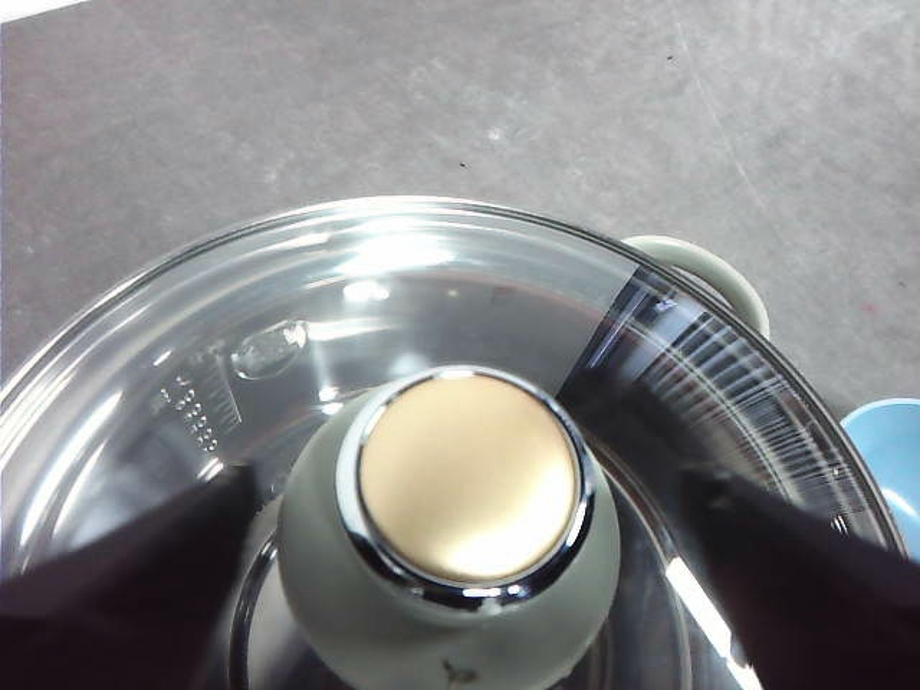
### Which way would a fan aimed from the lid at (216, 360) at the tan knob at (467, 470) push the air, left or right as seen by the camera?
right

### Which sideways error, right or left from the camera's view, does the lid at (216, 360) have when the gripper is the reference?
left

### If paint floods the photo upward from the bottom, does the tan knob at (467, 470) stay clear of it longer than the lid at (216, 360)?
no

